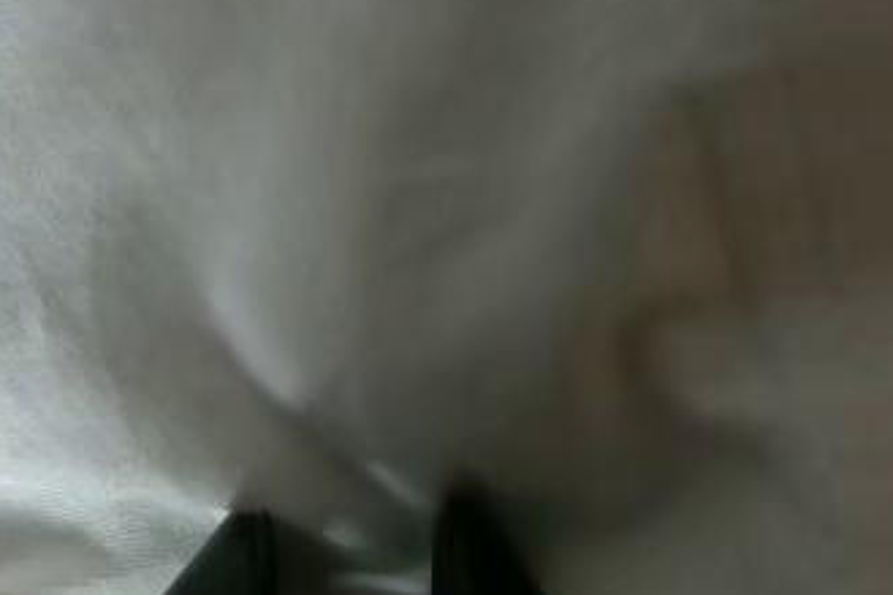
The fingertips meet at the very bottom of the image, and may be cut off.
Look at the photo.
What translation, sideways and vertical only, points the jaws at the white fabric at pixel (x=297, y=139) in cm? Reply in plain English.
Answer: To face the white fabric at pixel (x=297, y=139) head-on, the hand should translate 0.6cm to the left and 4.4cm up.
